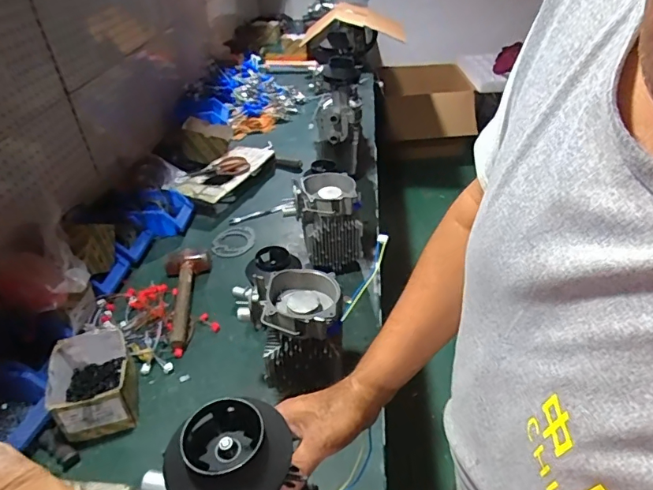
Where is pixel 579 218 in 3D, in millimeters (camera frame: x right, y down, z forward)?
(117, -12, 210)

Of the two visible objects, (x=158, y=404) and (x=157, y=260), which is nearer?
(x=158, y=404)

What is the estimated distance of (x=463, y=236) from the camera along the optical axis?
461 mm

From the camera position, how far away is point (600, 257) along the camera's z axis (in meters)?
0.193

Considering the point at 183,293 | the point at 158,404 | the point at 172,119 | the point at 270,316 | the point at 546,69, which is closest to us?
the point at 546,69

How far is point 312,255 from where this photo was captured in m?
1.023

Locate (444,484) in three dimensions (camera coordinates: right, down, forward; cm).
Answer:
(34.3, 69.4, 131.0)

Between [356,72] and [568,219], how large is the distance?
45.81 inches

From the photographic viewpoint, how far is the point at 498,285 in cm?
27.6

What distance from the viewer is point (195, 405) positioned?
797 mm

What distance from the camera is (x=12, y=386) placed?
2.556ft

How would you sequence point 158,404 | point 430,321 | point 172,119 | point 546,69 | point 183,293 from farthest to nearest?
1. point 172,119
2. point 183,293
3. point 158,404
4. point 430,321
5. point 546,69

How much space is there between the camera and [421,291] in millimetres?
475

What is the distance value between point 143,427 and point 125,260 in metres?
0.452

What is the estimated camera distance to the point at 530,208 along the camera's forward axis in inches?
9.81

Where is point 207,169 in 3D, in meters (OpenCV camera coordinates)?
(-0.359, -0.227, 1.411)

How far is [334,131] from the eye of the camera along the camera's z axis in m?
1.294

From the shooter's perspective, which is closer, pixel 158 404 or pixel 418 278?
pixel 418 278

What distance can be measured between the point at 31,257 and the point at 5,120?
0.347m

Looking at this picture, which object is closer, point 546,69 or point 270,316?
point 546,69

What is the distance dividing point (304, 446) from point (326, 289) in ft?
1.082

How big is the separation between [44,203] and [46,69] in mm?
335

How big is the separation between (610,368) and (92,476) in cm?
78.0
